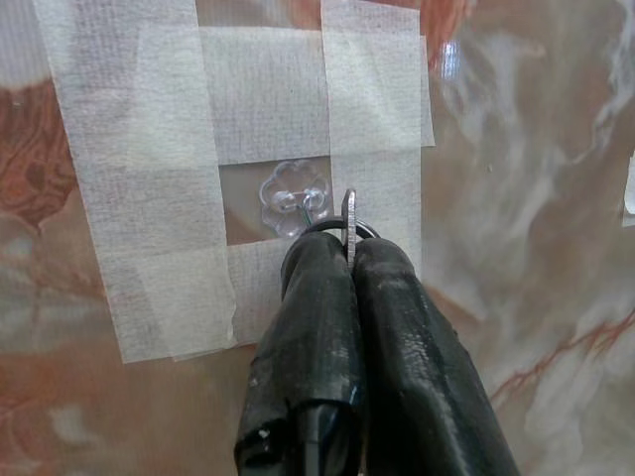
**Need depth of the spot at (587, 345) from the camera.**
Close to 20.3 centimetres.

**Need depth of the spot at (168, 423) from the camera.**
Close to 12.5 centimetres.

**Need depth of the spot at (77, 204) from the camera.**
Close to 10.0 centimetres.

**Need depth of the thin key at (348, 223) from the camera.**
Close to 10.6 centimetres.

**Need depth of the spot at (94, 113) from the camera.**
Close to 9.6 centimetres.

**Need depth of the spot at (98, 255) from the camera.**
Close to 10.5 centimetres.

